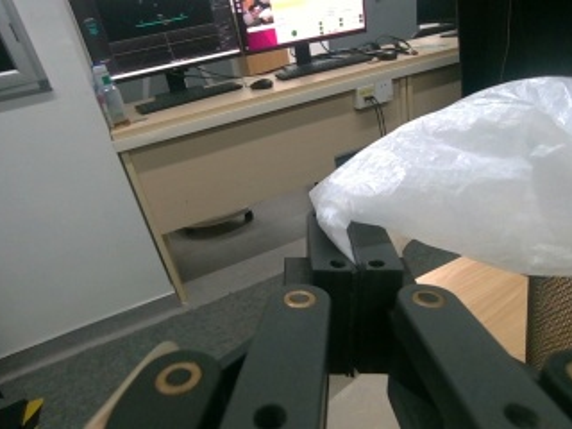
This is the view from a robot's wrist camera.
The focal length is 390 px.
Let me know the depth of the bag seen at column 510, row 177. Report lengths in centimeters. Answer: 11.3 centimeters.
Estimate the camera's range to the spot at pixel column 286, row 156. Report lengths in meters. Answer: 1.579 meters.
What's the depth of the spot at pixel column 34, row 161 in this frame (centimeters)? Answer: 122.4 centimeters.
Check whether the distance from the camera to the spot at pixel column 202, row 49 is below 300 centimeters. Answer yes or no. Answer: Yes.
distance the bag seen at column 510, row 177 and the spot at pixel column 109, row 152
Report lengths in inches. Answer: 53.7 inches.
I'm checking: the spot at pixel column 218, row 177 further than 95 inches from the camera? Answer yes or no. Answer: No.
